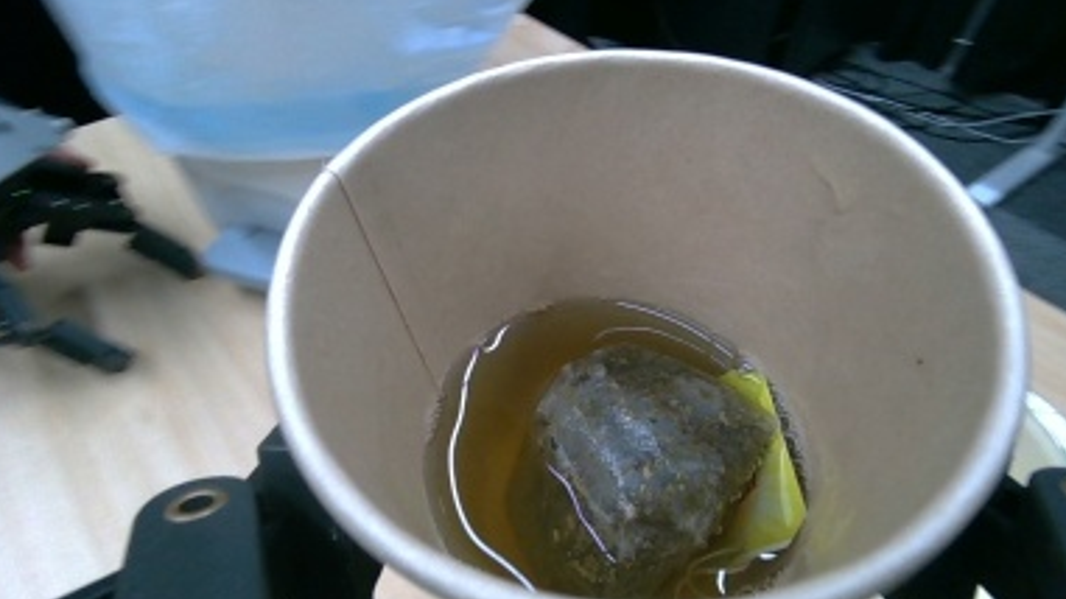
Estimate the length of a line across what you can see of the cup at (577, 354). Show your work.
Real span ≈ 7.9 cm
Opposite edges: (269, 354), (1025, 354)
Span in pixels = 1025 − 269 = 756 px
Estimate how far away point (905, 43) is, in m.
1.97
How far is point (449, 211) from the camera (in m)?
0.10
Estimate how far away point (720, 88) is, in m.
0.09
